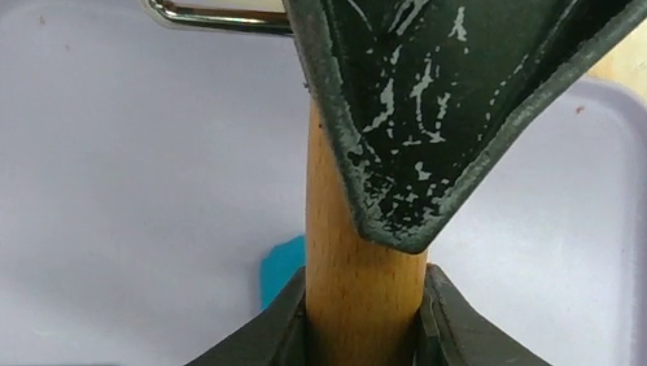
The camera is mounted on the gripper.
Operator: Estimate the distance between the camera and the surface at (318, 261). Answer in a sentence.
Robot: The camera is 10.4cm from the surface at (318, 261).
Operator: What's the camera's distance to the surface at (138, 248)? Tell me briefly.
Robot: Looks like 23.2cm.
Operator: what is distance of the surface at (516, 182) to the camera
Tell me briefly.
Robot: 24.9cm.
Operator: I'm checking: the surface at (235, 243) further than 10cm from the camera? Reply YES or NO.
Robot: YES
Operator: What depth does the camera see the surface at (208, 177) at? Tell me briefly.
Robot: Looks like 24.0cm.
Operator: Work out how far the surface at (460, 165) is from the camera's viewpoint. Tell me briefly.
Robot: Around 7.6cm.
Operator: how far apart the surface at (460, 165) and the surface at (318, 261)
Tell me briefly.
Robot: 3.9cm or so.
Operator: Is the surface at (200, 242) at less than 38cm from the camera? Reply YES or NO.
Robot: YES
